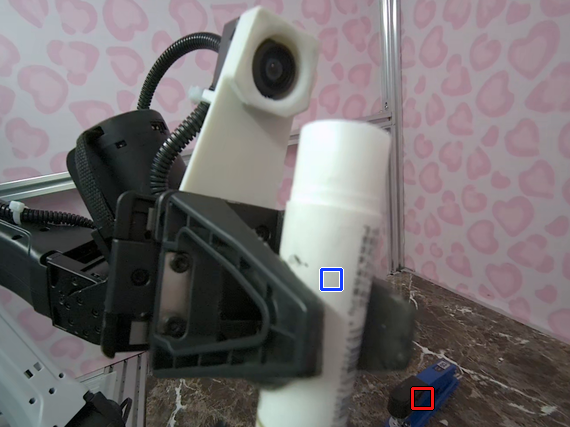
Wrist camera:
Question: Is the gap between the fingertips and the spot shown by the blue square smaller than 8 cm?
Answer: Yes

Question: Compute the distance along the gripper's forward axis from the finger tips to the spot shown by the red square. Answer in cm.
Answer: 21.6 cm

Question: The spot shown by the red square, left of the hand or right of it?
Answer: Right

